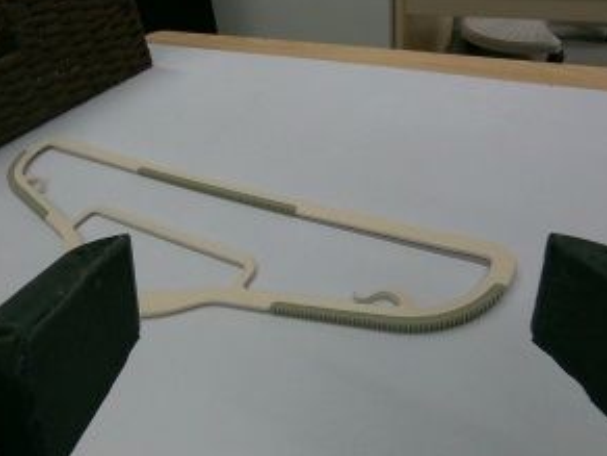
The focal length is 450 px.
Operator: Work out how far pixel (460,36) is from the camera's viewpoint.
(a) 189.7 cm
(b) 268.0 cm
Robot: a
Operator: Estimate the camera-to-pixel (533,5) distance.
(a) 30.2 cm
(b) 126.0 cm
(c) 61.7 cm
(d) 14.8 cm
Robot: b
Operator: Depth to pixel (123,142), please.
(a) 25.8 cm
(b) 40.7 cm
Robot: b
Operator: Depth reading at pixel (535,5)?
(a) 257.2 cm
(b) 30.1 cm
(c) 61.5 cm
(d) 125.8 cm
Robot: d
